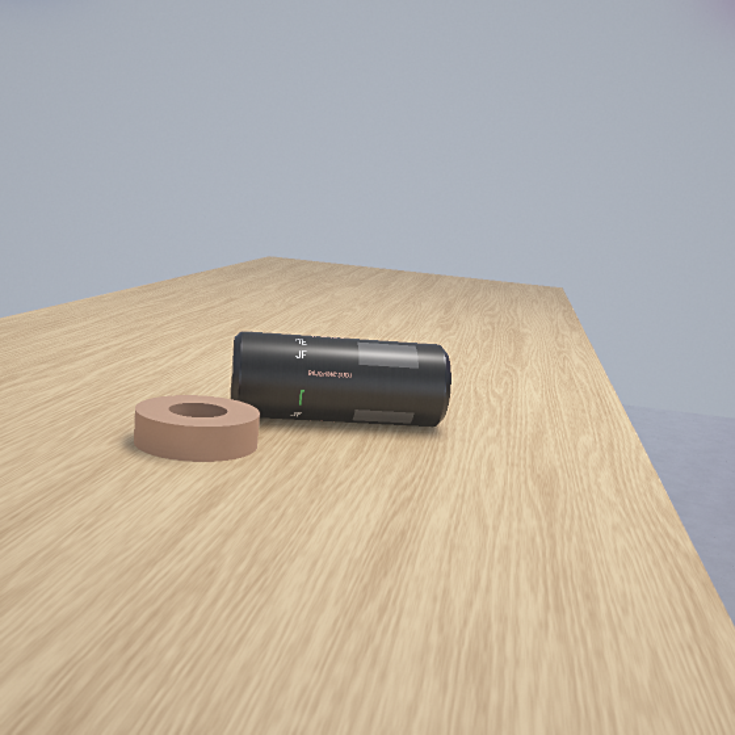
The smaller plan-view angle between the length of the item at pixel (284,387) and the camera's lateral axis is 8°.
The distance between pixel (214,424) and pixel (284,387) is 78mm.
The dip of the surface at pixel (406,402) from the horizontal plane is 77°.
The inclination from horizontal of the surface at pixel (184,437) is 90°.
